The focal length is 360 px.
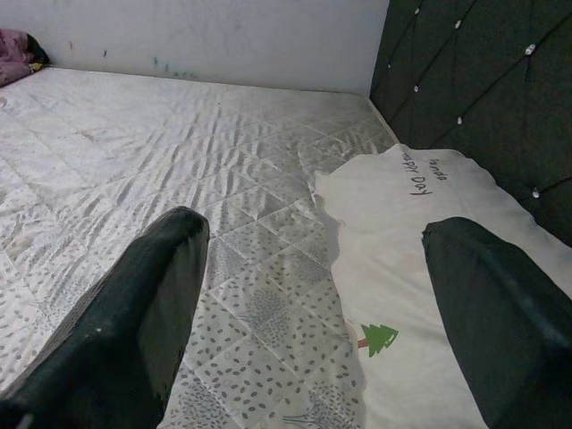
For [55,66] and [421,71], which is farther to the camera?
[55,66]

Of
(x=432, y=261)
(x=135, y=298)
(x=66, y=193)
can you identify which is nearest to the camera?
(x=135, y=298)

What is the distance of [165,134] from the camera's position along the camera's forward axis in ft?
3.305

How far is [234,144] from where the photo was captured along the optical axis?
1001 mm

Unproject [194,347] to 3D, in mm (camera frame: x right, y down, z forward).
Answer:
(-123, 185, 491)

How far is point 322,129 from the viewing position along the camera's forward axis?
3.772ft

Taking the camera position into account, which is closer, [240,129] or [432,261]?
[432,261]

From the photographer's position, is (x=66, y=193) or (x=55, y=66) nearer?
(x=66, y=193)

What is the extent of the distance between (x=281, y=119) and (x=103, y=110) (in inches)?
21.45

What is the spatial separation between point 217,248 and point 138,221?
170 mm

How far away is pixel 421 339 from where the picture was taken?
396 mm

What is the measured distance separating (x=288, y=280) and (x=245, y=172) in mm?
358

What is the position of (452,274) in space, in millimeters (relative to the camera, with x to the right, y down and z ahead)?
(42, 16, 90)

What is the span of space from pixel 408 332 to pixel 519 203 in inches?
14.47

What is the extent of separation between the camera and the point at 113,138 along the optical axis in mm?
958

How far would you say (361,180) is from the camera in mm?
669

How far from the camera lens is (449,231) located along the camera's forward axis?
94 millimetres

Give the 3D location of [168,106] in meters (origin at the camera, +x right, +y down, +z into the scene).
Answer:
(-0.376, -0.333, 1.172)

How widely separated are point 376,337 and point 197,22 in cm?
128.7

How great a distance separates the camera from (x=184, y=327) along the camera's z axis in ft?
0.282

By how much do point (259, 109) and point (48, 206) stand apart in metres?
0.726

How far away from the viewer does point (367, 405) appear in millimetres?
406

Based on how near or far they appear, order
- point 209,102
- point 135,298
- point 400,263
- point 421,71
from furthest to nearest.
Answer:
point 209,102 → point 421,71 → point 400,263 → point 135,298
